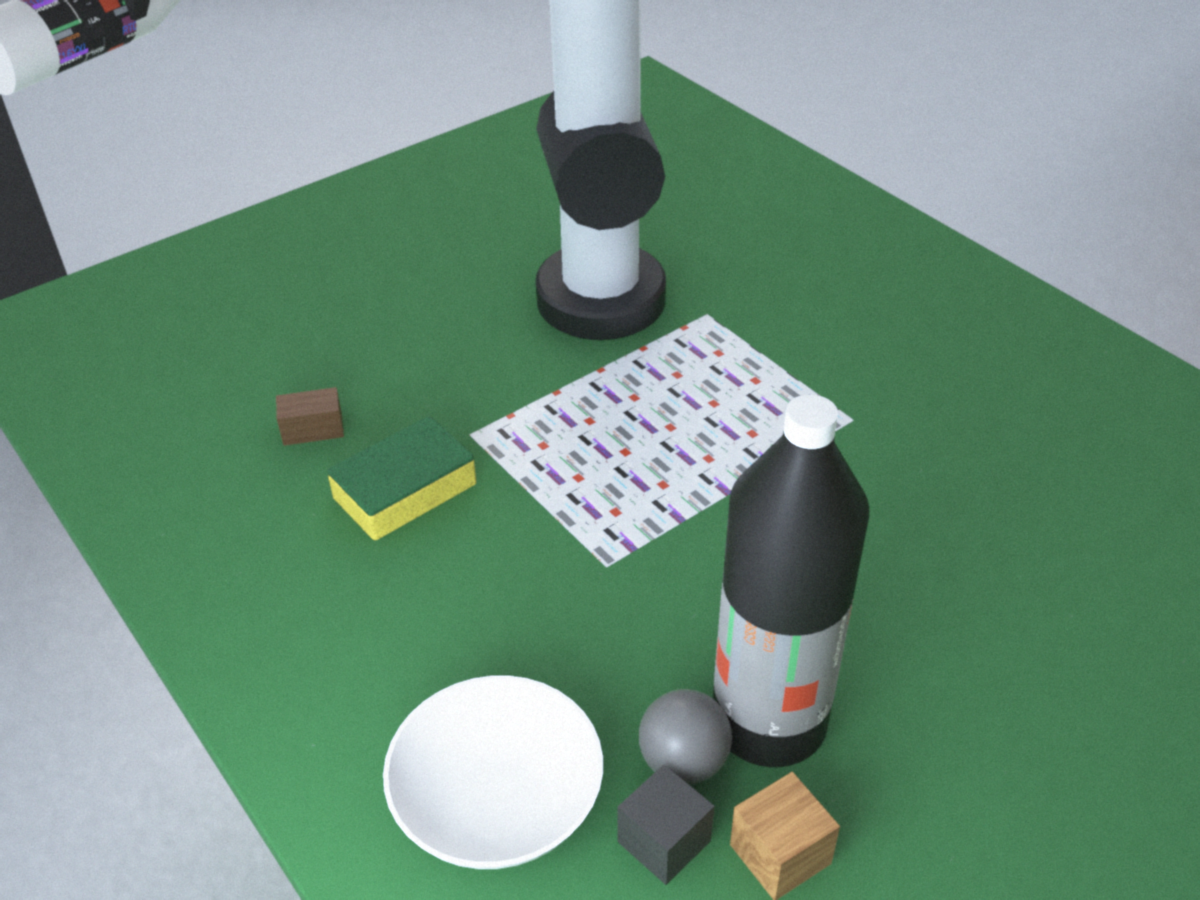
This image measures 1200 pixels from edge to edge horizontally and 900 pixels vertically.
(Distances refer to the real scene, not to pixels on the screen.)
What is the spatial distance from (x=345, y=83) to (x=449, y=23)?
395 mm

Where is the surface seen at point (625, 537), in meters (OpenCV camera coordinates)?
(0.022, 0.076, 1.095)

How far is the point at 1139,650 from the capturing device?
1.002 metres

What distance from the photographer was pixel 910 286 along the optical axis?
1354mm

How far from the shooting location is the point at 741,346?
1.283m

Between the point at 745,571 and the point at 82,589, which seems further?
the point at 82,589

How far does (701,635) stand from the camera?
3.339 ft

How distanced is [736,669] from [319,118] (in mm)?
2420

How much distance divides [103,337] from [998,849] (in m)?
0.979

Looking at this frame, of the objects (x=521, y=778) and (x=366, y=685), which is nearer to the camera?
(x=521, y=778)

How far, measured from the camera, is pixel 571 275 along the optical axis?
128.3cm

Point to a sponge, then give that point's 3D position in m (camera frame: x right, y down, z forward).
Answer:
[402, 477], at (-0.172, 0.024, 1.101)

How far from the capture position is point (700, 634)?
3.341ft

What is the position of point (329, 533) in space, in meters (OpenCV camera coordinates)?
(-0.236, 0.073, 1.103)

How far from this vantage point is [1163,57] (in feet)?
10.326

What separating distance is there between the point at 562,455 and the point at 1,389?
0.564 metres

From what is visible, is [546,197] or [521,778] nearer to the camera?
[521,778]

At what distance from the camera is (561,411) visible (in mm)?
1215
